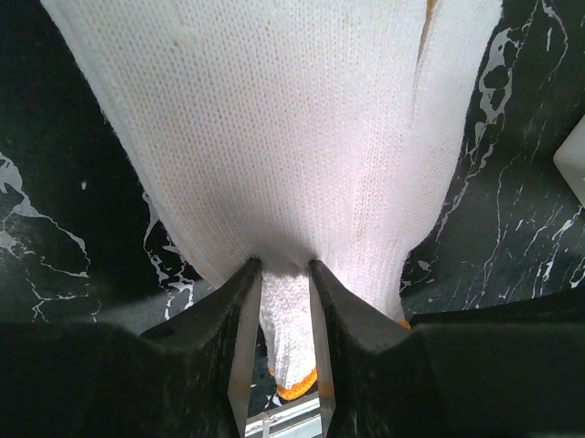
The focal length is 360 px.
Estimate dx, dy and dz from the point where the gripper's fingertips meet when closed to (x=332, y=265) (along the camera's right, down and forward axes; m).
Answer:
(0.021, 0.000, 0.006)

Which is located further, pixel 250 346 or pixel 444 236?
pixel 444 236

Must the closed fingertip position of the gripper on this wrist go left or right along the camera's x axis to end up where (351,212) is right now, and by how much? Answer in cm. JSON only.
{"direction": "right", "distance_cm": 2.8}

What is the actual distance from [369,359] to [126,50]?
0.332 ft

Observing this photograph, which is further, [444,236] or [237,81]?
[444,236]

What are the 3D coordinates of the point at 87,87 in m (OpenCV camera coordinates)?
(-0.058, -0.039, 0.103)

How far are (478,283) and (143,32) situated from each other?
9.78 inches

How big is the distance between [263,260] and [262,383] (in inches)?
3.49

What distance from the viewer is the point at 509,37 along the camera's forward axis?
16.5cm

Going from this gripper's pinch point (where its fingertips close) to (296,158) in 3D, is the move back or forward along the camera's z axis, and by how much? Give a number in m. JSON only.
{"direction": "back", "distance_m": 0.019}

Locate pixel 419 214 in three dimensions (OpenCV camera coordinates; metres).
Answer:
(0.063, -0.003, 0.168)

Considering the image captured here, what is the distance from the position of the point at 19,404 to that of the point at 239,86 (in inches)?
4.03

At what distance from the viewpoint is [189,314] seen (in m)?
0.09

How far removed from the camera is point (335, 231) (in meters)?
0.15

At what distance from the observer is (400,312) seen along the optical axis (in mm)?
193

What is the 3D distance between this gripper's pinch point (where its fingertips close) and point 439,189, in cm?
8.2

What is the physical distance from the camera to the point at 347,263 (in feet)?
0.52

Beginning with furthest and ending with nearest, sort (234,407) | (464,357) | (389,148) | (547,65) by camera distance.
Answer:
(547,65) > (389,148) > (234,407) > (464,357)

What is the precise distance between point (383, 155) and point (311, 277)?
0.06 meters

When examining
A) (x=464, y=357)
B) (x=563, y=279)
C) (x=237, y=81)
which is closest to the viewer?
(x=464, y=357)

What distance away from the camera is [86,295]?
0.427 ft

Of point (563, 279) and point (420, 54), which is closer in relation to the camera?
point (420, 54)

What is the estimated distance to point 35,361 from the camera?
0.03 meters

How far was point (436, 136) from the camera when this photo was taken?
0.15 metres

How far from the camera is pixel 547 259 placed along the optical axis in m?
0.28

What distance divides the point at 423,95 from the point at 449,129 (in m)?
0.02

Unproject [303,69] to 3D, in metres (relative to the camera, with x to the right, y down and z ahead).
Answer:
(0.006, -0.051, 0.118)
